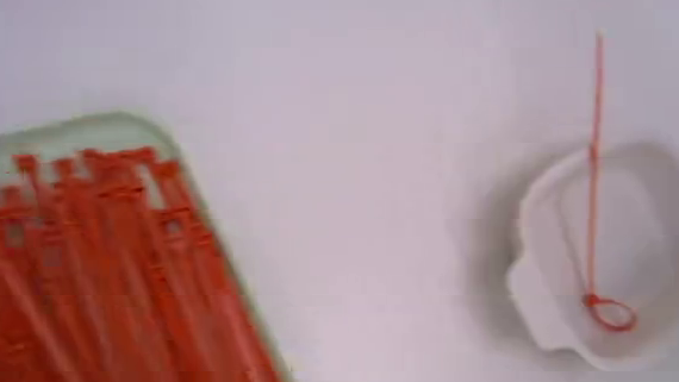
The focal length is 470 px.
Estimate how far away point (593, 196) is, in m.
0.38
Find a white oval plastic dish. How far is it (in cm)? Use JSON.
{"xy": [665, 265], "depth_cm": 38.8}
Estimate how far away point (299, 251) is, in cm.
27.7
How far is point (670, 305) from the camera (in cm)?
36.2
